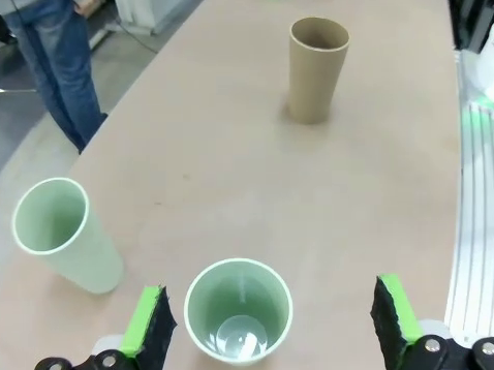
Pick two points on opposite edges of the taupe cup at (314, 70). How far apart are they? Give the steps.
Real size ≈ 7.3 cm
Edges: (289, 70), (340, 71)
Apparent size = sqrt((340 - 289)^2 + (71 - 70)^2) = 51 px
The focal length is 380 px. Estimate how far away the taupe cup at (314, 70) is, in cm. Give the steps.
Depth = focal length * real size / apparent size = 380 * 7.3 / 51 = 54.4 cm
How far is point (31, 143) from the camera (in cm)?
182.0
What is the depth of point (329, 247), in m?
0.485
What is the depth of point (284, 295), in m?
0.298
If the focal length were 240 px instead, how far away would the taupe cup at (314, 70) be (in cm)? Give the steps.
Depth = focal length * real size / apparent size = 240 * 7.3 / 51 = 34.4 cm
